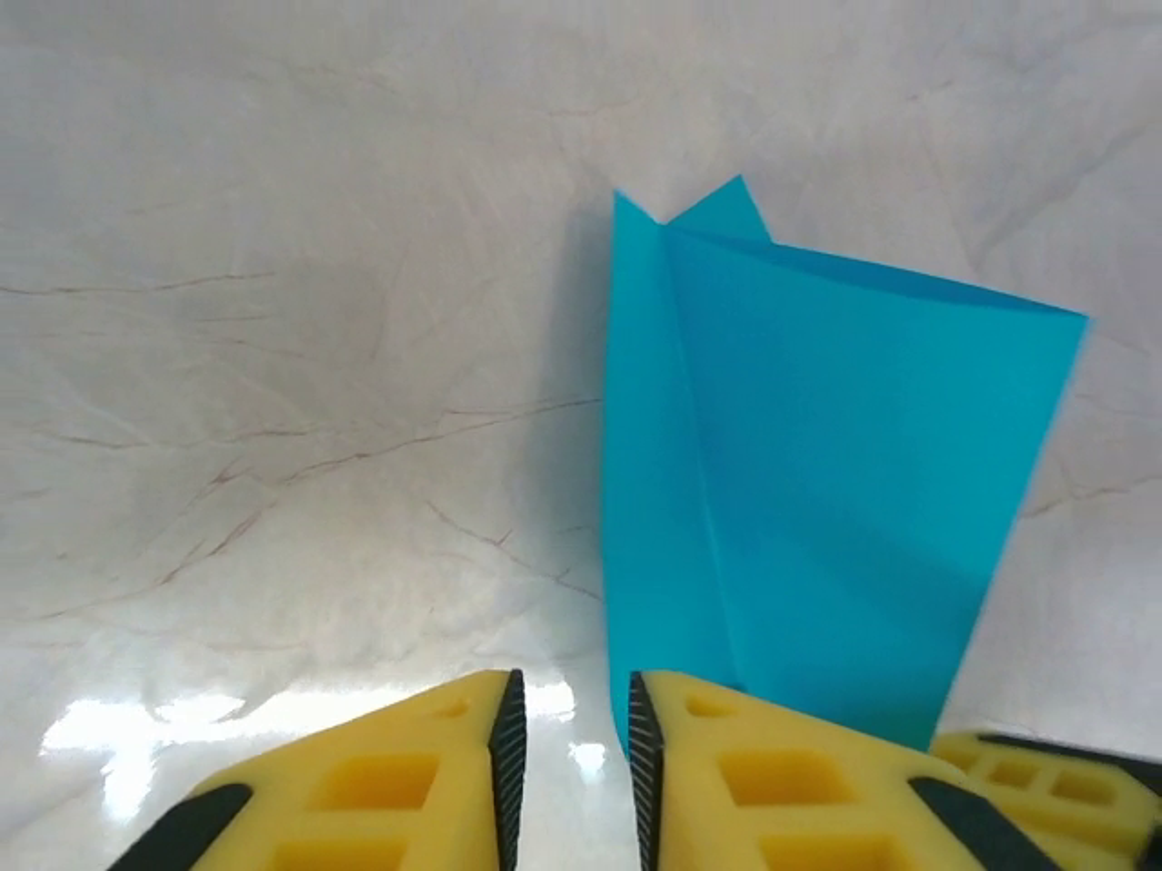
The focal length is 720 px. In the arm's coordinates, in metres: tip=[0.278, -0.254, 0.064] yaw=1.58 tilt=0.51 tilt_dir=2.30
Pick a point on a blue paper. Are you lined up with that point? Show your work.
Blue paper: at (748, 512)
Where the gripper would land: (478, 595)
Error right in the picture ~ 0.055 m
Error up in the picture ~ 0.012 m
Picture right, in the arm's axes = (cos(yaw), sin(yaw)) = (cos(1.58), sin(1.58)) = (-0.009, 1.000)
Picture up, in the arm's axes = (-sin(yaw), cos(yaw)) = (-1.000, -0.009)
Move = error right * picture right + error up * picture up = 0.055 * (-0.009, 1.000) + 0.012 * (-1.000, -0.009) = (-0.012, 0.055) m
Target = tip + move = (0.278, -0.254) + (-0.012, 0.055) = (0.266, -0.199) m
Length of the move = sqrt((-0.012)**2 + 0.055**2) = 0.056 m
Lined up (within 0.02 m)? 0.056 >= 0.02, so no
